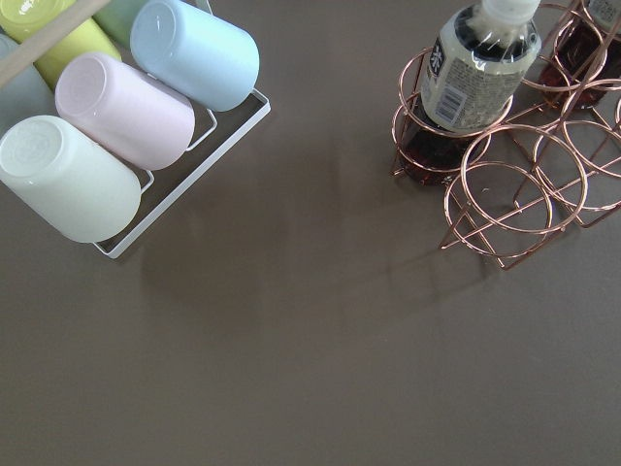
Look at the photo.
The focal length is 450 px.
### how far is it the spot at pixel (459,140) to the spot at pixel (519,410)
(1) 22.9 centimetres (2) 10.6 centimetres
1

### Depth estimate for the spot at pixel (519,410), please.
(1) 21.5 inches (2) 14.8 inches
2

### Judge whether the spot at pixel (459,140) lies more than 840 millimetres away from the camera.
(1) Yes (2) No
2

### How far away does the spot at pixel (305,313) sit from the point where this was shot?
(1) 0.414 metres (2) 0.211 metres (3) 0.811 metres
1

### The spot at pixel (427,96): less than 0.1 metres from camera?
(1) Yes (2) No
2

